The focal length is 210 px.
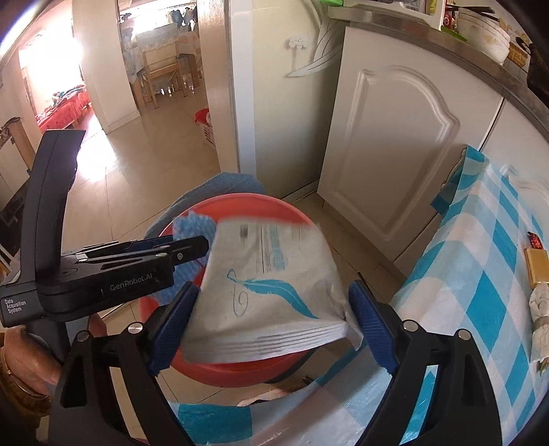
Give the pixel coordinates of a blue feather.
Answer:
[271,292]

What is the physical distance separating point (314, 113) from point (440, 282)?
659mm

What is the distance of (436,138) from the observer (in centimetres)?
33.4

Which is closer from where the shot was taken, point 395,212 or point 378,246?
point 395,212

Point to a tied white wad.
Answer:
(542, 308)

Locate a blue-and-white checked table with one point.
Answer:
(487, 298)

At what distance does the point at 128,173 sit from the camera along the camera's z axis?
111.1 cm

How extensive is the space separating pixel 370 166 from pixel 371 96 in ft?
0.667

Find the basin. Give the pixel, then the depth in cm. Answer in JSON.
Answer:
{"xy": [247, 206], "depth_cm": 27.7}

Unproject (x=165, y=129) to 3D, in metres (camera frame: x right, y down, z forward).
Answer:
(-0.909, -0.798, 1.425)

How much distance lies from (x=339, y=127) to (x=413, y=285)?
0.547 metres

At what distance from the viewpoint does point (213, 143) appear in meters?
1.123

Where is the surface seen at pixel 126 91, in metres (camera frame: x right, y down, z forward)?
(-1.496, -1.357, 1.380)

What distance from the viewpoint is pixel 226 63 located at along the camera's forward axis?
351 mm

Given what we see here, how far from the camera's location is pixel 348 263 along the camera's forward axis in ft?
2.516

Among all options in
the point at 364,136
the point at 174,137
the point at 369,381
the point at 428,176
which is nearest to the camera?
the point at 369,381

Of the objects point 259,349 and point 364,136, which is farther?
point 364,136

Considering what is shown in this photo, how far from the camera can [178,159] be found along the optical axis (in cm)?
116.4

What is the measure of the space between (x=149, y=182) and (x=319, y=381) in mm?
1269

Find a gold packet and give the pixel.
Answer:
(538, 266)

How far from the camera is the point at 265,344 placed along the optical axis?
8.8cm

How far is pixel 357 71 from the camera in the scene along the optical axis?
39.5 cm
